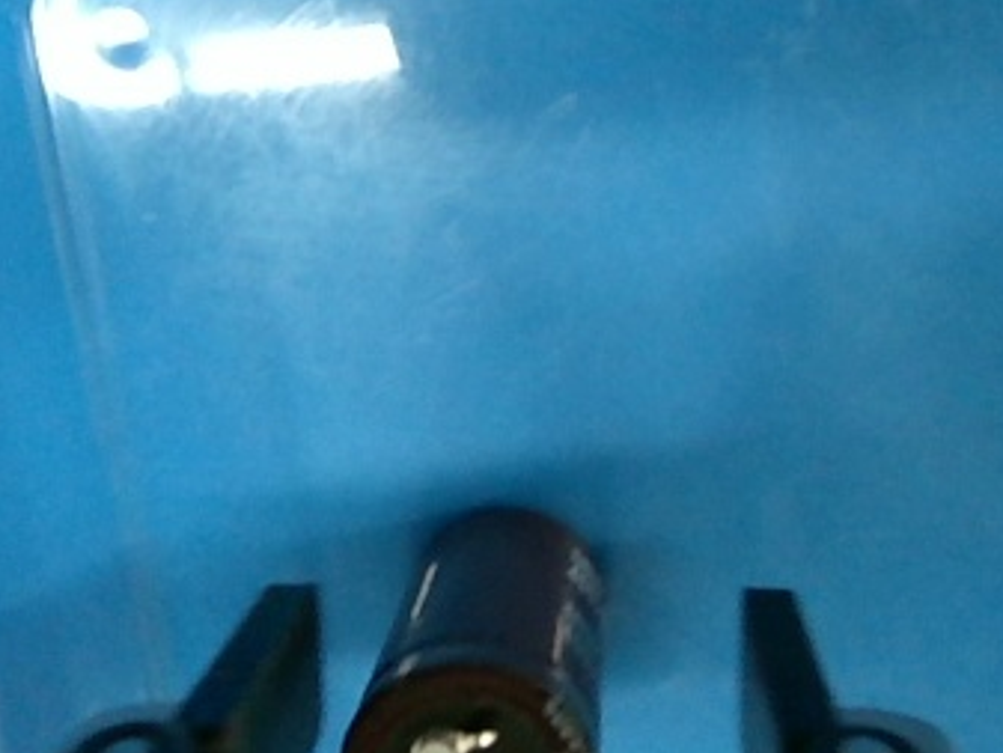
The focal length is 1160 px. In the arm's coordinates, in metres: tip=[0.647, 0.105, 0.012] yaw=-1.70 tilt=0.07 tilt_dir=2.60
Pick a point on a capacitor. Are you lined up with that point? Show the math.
Capacitor: pixel (483, 697)
Going straight down, the gripper lands at: (526, 684)
Gap right in the picture: about -0.001 m
Gap up in the picture: about 0.016 m
Picture right, in the arm's axes = (cos(yaw), sin(yaw)) = (cos(-1.70), sin(-1.70)) = (-0.129, -0.992)
Picture up, in the arm's axes = (-sin(yaw), cos(yaw)) = (0.992, -0.129)
Move = gap right * picture right + gap up * picture up = -0.001 * (-0.129, -0.992) + 0.016 * (0.992, -0.129) = (0.016, -0.001) m
Goal = tip + move = (0.647, 0.105) + (0.016, -0.001) = (0.663, 0.104) m
Distance to move = sqrt(0.016^2 + (-0.001)^2) = 0.016 m
Lined up (within 0.02 m)? 0.016 < 0.02, so yes
